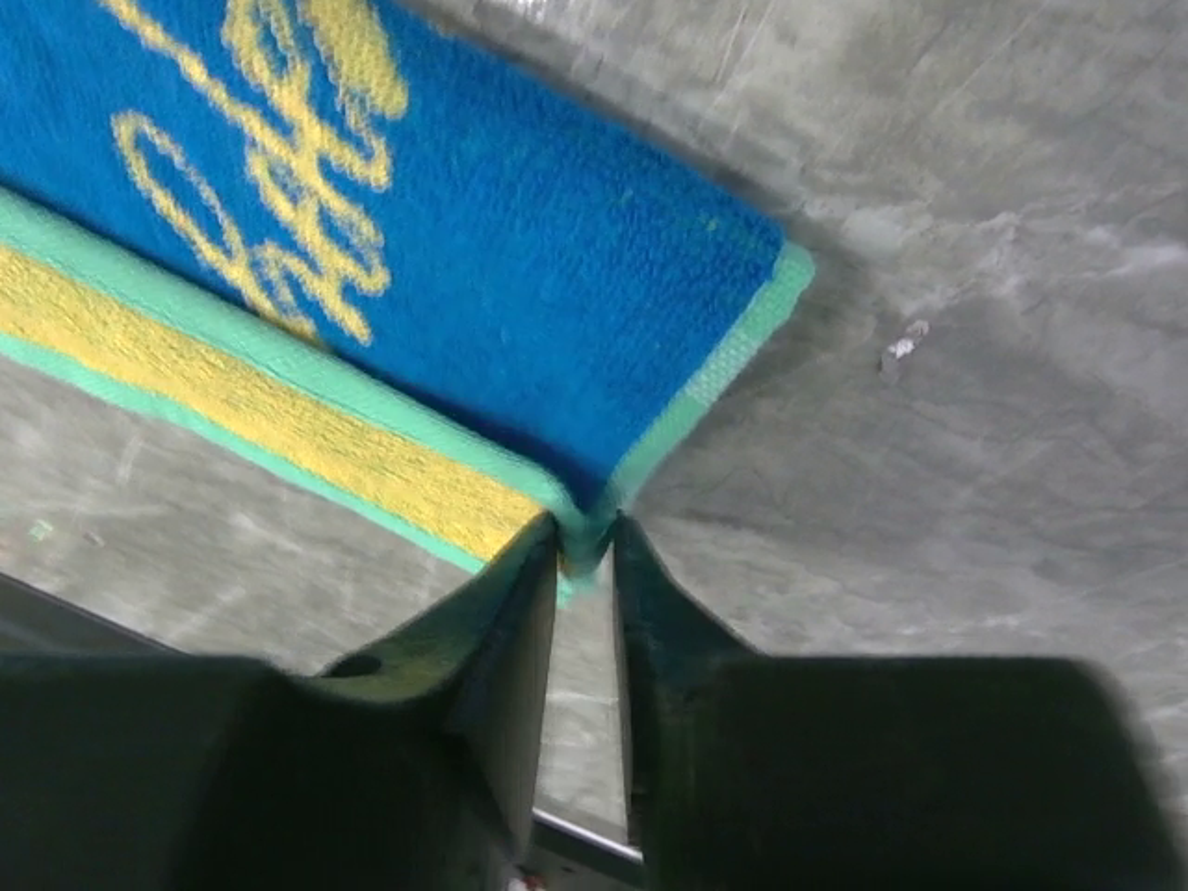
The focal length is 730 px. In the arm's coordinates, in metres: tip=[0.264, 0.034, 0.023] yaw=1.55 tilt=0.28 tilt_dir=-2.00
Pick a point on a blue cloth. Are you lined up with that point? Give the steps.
Blue cloth: at (539, 273)
Going straight down, the gripper lands at: (583, 532)
Offset right in the image ~ -0.006 m
Offset up in the image ~ 0.057 m
Image right, in the arm's axes = (cos(yaw), sin(yaw)) = (cos(1.55), sin(1.55)) = (0.021, 1.000)
Image up, in the arm's axes = (-sin(yaw), cos(yaw)) = (-1.000, 0.021)
Move = offset right * image right + offset up * image up = -0.006 * (0.021, 1.000) + 0.057 * (-1.000, 0.021) = (-0.057, -0.005) m
Goal = tip + move = (0.264, 0.034) + (-0.057, -0.005) = (0.207, 0.029) m
Distance to move = sqrt((-0.057)**2 + (-0.005)**2) = 0.057 m
Lined up (within 0.02 m)? 0.057 >= 0.02, so no
